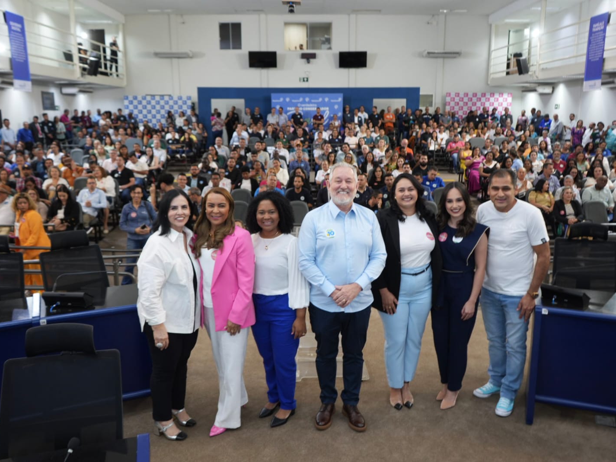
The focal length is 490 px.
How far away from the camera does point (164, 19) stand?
17498 millimetres

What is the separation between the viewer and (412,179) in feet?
10.1

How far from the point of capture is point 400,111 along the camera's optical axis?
16432mm

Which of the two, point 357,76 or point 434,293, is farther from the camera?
point 357,76

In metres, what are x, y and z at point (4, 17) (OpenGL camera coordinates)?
(-6.96, 4.89, -11.30)

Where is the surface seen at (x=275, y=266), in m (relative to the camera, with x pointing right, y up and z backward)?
(-0.20, -0.21, -2.91)

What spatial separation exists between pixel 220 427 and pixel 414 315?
1.42 metres

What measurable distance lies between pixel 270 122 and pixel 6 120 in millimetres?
7280

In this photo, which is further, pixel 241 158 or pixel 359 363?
pixel 241 158

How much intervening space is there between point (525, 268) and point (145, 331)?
237 centimetres

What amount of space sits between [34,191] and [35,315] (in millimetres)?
4677

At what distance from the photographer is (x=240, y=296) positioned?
285 centimetres

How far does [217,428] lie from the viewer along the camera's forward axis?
3.06 metres

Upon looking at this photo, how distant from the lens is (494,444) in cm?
293

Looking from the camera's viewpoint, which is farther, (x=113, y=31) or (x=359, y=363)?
(x=113, y=31)

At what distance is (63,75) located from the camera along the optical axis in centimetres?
1365

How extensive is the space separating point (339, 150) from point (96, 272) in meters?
8.96

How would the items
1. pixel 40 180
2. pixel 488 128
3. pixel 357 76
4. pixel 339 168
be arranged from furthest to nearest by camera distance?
pixel 357 76 → pixel 488 128 → pixel 40 180 → pixel 339 168

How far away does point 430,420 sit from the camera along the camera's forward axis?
3.18m

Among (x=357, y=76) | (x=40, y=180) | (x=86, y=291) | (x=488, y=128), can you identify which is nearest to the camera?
(x=86, y=291)

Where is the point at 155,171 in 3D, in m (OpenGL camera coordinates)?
(-3.58, 1.39, -11.48)

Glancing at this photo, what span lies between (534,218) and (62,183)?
807cm

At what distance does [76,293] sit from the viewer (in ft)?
10.5
